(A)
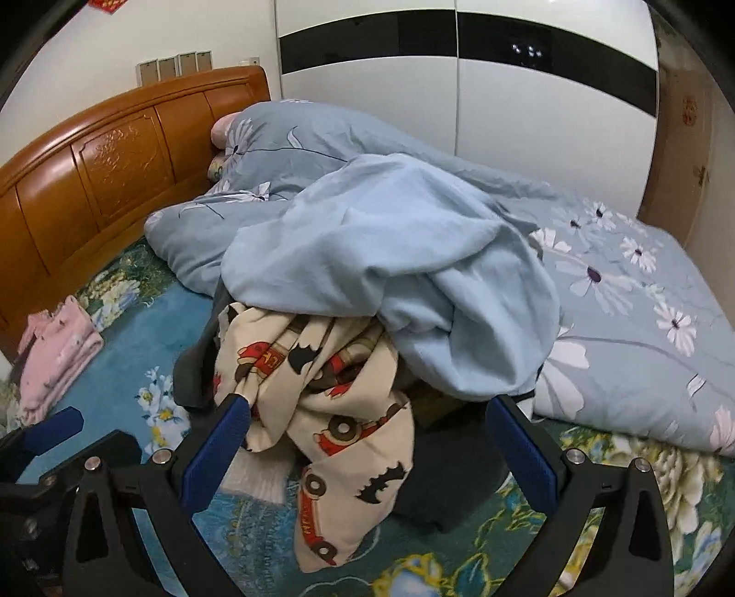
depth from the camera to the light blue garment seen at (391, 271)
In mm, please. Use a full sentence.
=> The estimated depth of the light blue garment seen at (391, 271) from the camera is 157mm.
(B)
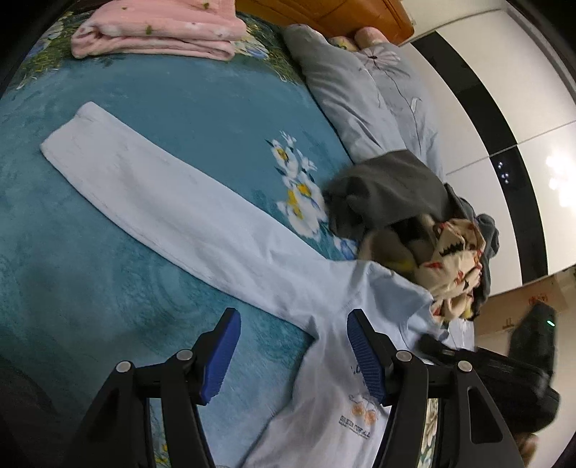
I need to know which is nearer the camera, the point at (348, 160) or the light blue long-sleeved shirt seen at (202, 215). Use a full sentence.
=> Looking at the point at (348, 160) and the light blue long-sleeved shirt seen at (202, 215), the camera sits closer to the light blue long-sleeved shirt seen at (202, 215).
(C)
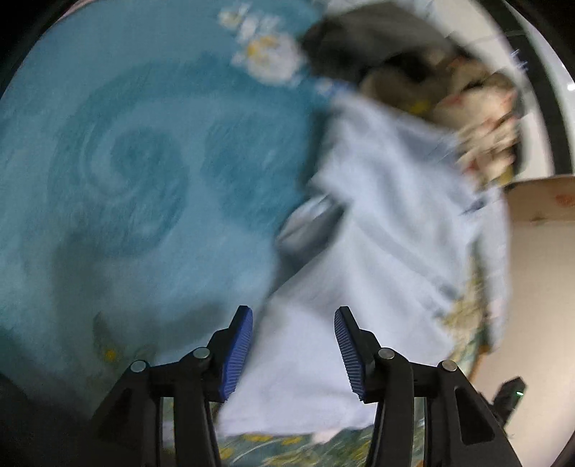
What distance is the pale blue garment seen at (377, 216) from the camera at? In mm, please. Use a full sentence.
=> The pale blue garment seen at (377, 216) has a depth from the camera of 201mm.
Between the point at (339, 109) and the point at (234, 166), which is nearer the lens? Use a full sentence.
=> Of the point at (234, 166) and the point at (339, 109), the one in front from the camera's view is the point at (234, 166).
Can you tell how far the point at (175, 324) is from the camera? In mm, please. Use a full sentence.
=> From the viewpoint of this photo, the point at (175, 324) is 133mm away.
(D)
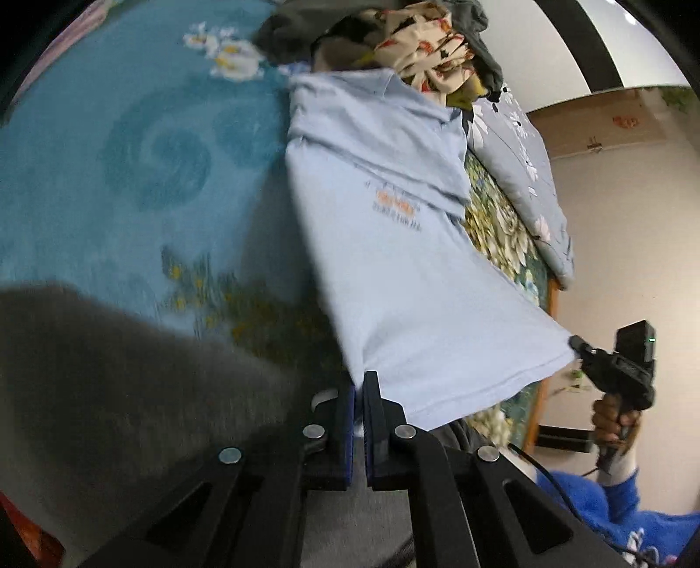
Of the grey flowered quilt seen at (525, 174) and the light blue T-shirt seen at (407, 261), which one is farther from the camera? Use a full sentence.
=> Between the light blue T-shirt seen at (407, 261) and the grey flowered quilt seen at (525, 174), the one lying at greater depth is the grey flowered quilt.
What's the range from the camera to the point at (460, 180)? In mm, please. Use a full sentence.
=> The distance between the camera and the point at (460, 180) comes out to 362mm.
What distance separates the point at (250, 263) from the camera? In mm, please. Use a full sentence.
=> Relative to the camera, the point at (250, 263) sits at a depth of 244mm.
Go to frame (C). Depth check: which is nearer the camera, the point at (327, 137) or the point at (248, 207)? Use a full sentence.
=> Checking the point at (327, 137) against the point at (248, 207), the one with less depth is the point at (248, 207).
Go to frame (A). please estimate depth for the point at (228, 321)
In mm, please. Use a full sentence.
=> From the lens, the point at (228, 321) is about 213mm away.
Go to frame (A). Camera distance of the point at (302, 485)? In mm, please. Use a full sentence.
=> The point at (302, 485) has a depth from the camera of 225mm.
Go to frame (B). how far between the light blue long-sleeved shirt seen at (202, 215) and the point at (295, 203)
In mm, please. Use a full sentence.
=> The actual distance between the light blue long-sleeved shirt seen at (202, 215) and the point at (295, 203) is close to 144mm.
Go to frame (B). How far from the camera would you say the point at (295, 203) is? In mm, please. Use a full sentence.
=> The distance from the camera to the point at (295, 203) is 308mm.
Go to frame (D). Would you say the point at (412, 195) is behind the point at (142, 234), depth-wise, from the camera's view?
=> yes
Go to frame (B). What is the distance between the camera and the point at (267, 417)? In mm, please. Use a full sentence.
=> The camera is separated from the point at (267, 417) by 172mm.
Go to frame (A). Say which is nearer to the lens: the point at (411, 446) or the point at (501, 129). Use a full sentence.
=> Checking the point at (411, 446) against the point at (501, 129), the one with less depth is the point at (411, 446).
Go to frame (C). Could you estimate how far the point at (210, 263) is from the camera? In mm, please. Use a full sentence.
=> The point at (210, 263) lies at roughly 143mm from the camera.
